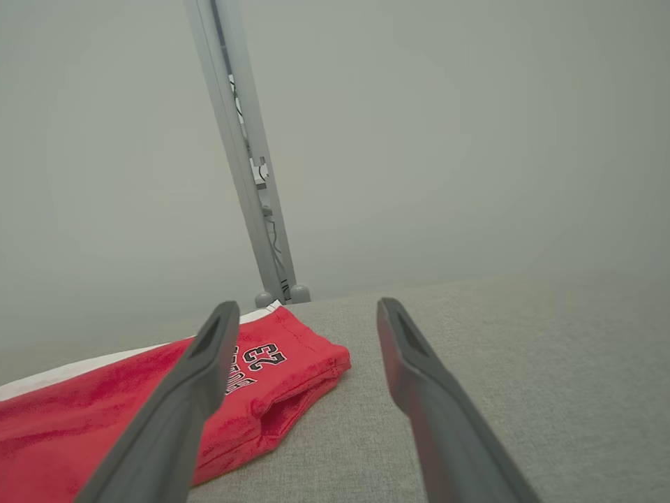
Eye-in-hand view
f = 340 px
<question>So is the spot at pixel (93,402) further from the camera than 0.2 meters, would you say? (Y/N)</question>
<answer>Y</answer>
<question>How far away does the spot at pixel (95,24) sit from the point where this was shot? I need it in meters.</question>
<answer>about 0.489 meters</answer>
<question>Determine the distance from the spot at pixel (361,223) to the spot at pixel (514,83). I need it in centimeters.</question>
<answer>about 32.4 centimeters</answer>
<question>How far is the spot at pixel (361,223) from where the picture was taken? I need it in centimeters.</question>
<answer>about 63.8 centimeters</answer>
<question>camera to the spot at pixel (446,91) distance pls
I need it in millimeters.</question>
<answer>about 556 millimeters</answer>
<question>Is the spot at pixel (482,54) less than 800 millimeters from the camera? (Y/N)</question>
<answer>Y</answer>
